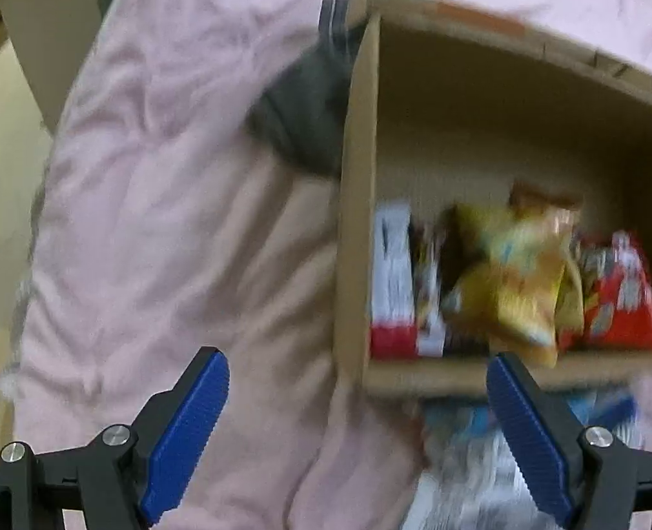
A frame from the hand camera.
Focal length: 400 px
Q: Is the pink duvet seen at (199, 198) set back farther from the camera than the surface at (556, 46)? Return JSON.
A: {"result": false}
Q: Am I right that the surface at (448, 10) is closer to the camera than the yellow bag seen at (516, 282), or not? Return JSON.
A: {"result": false}
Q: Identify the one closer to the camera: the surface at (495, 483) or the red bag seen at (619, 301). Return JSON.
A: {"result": "surface at (495, 483)"}
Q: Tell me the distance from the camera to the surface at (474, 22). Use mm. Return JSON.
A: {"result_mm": 316}
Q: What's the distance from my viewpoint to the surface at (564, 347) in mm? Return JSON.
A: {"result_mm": 235}
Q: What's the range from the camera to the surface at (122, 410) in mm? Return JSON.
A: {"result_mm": 194}
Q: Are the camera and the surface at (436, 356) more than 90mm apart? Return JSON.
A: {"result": true}
